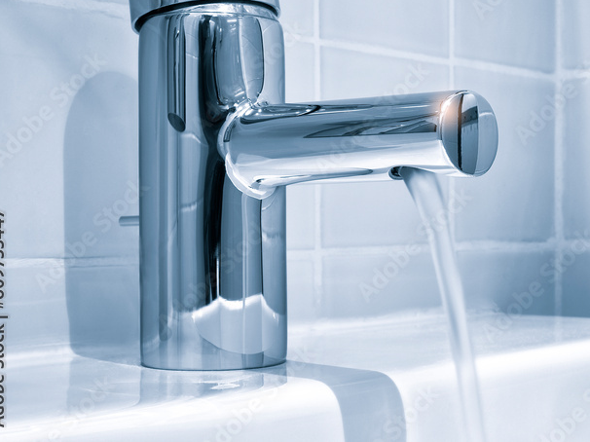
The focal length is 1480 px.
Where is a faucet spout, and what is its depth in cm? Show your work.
Position in the image: (357, 139)
Opposite edges: (219, 151), (496, 129)
Apparent span = sqrt((496 - 219)^2 + (151 - 129)^2) = 278 px
Physical span: about 8.6 cm
Depth = focal length * physical span / apparent span = 1480 * 8.6 / 278 = 45.8 cm
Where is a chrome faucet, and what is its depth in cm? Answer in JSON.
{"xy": [246, 117], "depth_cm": 48.9}
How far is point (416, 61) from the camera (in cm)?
68.5
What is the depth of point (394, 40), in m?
0.67
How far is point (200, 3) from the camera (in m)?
0.50
